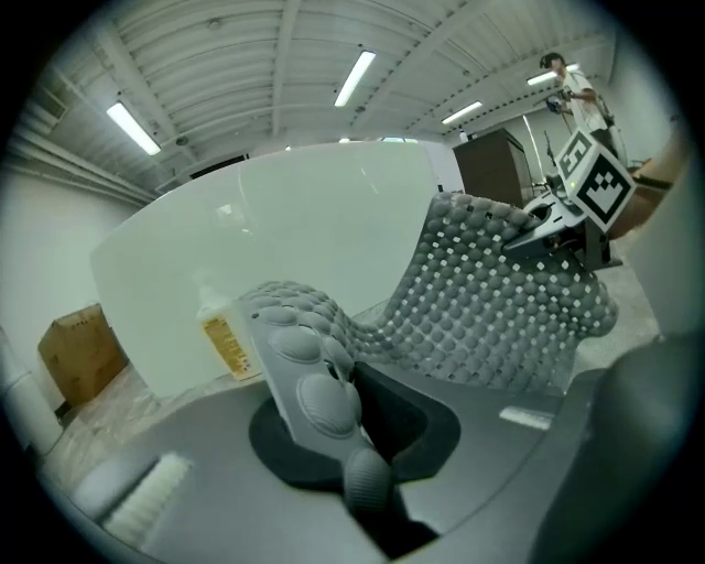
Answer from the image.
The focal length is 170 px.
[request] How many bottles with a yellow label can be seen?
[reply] There is one bottle with a yellow label.
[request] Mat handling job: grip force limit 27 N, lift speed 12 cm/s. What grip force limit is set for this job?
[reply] 27 N
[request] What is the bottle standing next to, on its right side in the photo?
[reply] The bottle is next to the grey bumpy mat.
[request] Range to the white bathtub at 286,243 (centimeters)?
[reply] ~43.7cm
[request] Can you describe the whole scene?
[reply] A gripper is holding a grey, bumpy mat with many small holes, and another gripper with black-and-white square markers holds it on the far side. Behind the mat is a large, smooth white surface with a bottle in front of it. The room has a white ceiling with bright strip lights, and a person is standing in the background on the right.
